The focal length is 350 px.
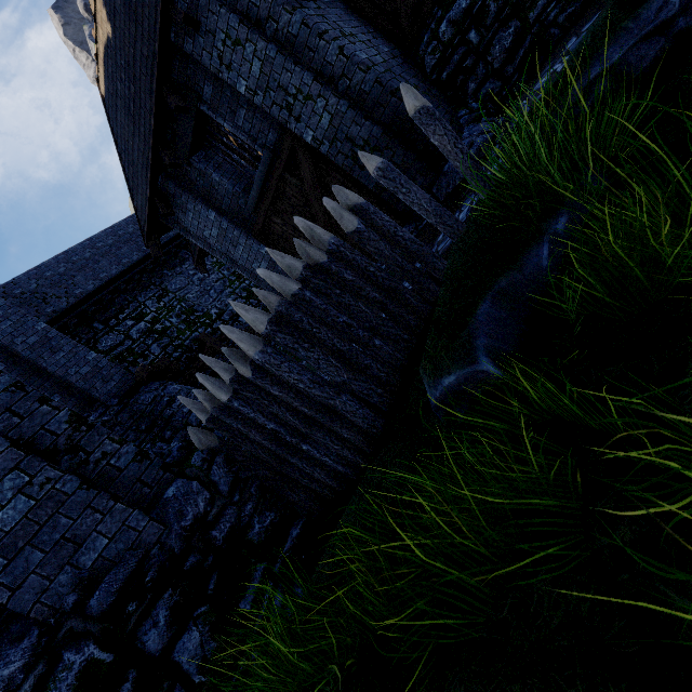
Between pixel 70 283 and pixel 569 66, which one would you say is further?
pixel 70 283

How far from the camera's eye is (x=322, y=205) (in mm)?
7672

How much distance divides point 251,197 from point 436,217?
5.29 m

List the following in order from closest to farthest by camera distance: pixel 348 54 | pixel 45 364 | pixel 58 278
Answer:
pixel 348 54 < pixel 45 364 < pixel 58 278

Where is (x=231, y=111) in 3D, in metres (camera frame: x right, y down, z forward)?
(-2.33, -4.79, 7.07)

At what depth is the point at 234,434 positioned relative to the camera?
4215 mm

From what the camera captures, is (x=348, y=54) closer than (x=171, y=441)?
Yes

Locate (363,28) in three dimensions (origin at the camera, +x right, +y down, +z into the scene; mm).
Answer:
(372, -6614, 7211)

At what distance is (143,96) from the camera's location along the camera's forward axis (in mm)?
7312

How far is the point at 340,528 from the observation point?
10.4 ft

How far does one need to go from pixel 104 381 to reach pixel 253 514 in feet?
25.6

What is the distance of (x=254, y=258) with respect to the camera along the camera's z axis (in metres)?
9.20

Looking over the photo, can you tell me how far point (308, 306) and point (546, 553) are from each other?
9.81ft

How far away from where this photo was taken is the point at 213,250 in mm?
9727

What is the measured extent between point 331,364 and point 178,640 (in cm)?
281

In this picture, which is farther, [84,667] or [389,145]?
[389,145]

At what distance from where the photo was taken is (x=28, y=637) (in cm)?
278

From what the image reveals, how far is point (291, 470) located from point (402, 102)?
20.6 feet

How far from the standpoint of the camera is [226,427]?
4191 millimetres

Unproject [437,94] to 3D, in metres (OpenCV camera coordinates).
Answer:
(1.90, -5.22, 7.19)

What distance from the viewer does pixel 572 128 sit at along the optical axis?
257 centimetres

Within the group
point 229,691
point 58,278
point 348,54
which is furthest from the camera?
point 58,278

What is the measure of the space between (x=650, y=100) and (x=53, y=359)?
484 inches
